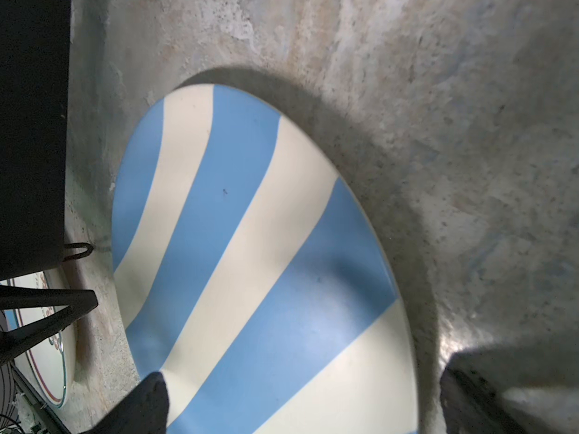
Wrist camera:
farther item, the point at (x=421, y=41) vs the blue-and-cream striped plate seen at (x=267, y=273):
The blue-and-cream striped plate seen at (x=267, y=273)
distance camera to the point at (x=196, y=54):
5.7 inches
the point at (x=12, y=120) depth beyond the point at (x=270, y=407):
1.3 inches
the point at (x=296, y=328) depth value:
4.9 inches
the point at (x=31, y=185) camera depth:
7.7 inches
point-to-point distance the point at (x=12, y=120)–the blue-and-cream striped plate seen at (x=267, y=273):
6.4 inches
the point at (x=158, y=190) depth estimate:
6.7 inches
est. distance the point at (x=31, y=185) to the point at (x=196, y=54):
5.3 inches
